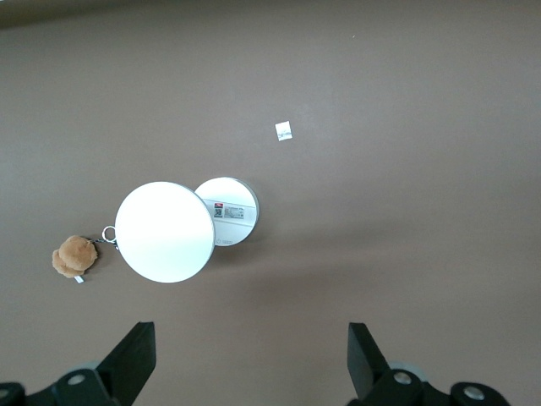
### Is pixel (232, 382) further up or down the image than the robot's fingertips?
down

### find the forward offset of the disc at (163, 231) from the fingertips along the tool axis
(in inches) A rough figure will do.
8in

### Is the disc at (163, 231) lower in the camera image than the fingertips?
no

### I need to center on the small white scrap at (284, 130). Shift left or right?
right

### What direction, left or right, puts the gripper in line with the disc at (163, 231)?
left

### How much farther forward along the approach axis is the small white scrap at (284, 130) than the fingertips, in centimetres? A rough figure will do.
42cm

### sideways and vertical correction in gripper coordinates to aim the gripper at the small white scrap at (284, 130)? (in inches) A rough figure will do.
right: 1in, then up: 6in

